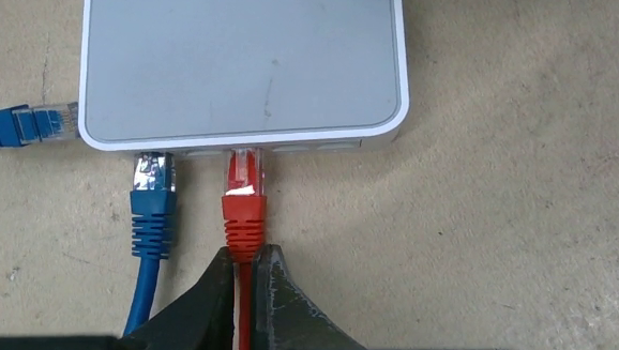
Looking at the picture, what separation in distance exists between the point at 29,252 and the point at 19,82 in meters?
0.066

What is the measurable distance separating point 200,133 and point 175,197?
0.026 m

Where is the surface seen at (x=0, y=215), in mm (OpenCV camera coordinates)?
(-115, 15, 162)

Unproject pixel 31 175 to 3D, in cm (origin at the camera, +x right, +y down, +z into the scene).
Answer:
(-10.4, 0.0, 16.4)

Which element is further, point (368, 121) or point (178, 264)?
point (178, 264)

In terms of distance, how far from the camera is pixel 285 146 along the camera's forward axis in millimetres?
145

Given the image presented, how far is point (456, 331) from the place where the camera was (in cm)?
14.5

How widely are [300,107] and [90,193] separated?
85 millimetres

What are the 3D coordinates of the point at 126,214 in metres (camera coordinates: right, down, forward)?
(-0.065, 0.014, 0.159)

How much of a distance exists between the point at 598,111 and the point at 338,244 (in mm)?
93

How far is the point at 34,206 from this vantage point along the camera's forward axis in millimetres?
162

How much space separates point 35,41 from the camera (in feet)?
0.567

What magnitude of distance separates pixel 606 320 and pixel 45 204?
7.46 inches

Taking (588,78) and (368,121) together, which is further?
(588,78)

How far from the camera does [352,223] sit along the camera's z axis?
0.501 ft

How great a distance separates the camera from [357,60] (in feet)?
0.442

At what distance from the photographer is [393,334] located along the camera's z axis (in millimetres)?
146

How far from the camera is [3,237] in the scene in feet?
0.528

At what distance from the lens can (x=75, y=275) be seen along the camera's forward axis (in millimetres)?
157

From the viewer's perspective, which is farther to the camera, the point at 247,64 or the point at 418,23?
the point at 418,23

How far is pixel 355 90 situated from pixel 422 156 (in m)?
0.037
